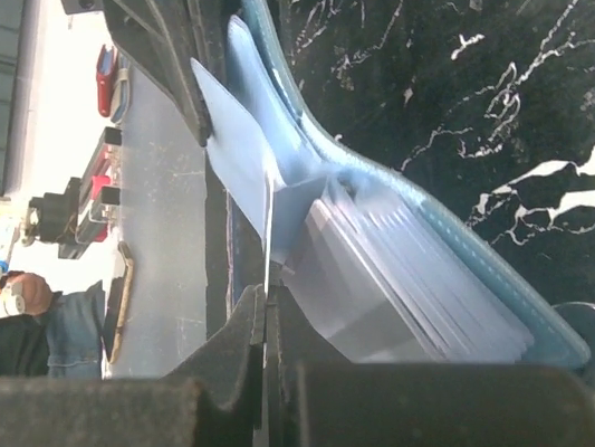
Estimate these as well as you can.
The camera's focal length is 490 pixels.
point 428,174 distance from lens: 21.8 centimeters
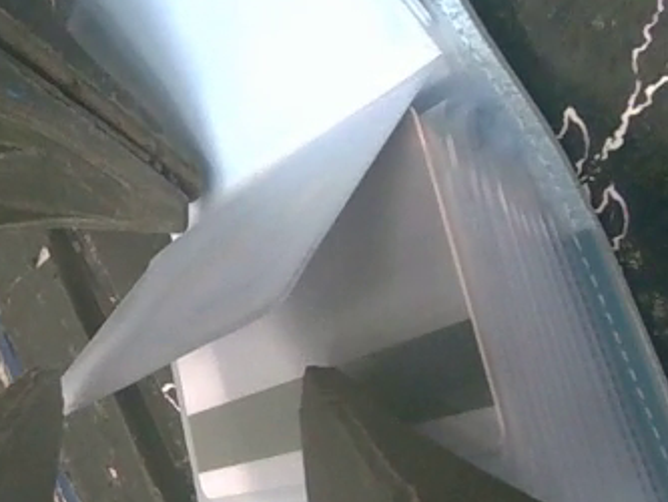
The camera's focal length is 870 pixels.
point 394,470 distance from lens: 9.5 centimeters
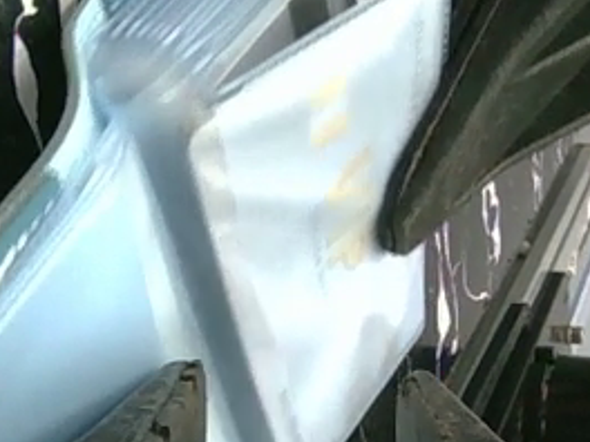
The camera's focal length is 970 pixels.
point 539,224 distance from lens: 50.1 centimeters
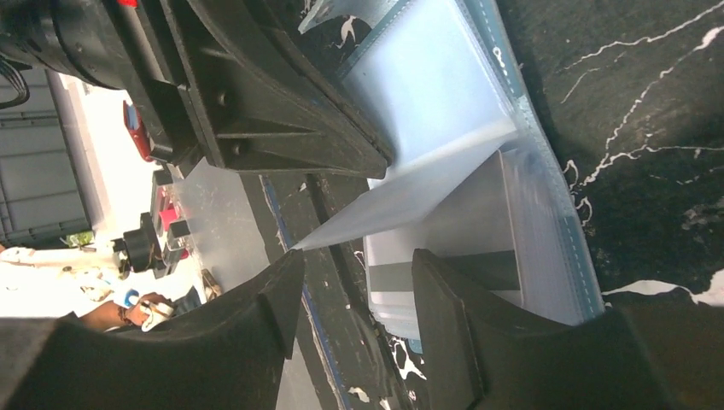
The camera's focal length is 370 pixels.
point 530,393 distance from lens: 5.2 centimeters
